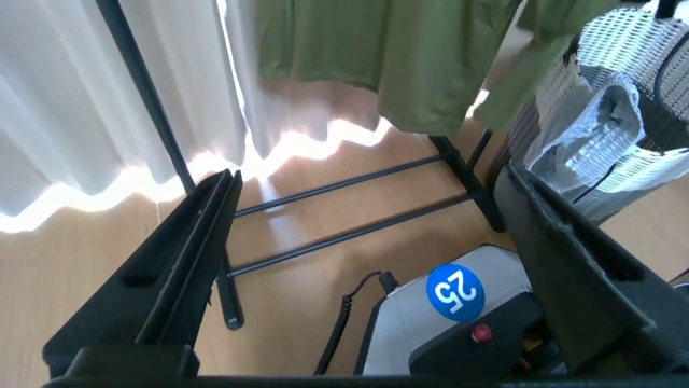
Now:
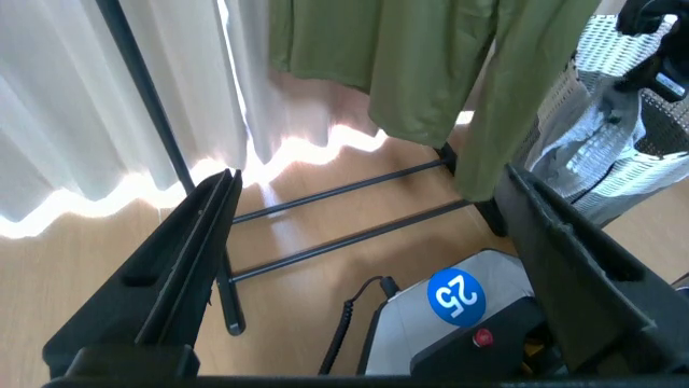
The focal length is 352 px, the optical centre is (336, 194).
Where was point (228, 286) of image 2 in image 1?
[227, 280]
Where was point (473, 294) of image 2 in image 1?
[472, 290]
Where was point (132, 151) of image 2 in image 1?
[130, 145]
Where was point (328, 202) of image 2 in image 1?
[327, 196]
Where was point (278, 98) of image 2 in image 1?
[277, 92]
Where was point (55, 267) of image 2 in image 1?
[53, 262]
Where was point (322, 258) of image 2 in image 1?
[321, 252]
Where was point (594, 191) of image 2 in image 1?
[594, 187]
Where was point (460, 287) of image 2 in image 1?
[459, 282]
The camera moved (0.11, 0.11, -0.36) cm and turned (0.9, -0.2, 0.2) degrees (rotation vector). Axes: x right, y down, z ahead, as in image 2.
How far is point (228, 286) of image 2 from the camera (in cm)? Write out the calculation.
Same point in image 1: (227, 280)
Lens distortion: small
Without the rotation = (227, 280) rotated by (-0.9, 0.2, -0.2) degrees = (228, 286)
Shift in x = 228 - 228 = 0 px, too small to triangulate
Estimated depth ≈ 83.3 cm
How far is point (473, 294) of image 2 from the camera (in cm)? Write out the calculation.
Same point in image 1: (472, 290)
Lens distortion: small
Without the rotation = (472, 290) rotated by (-0.9, 0.2, -0.2) degrees = (474, 296)
Shift in y = 296 - 294 = 2 px, too small to triangulate
Estimated depth ≈ 59.1 cm
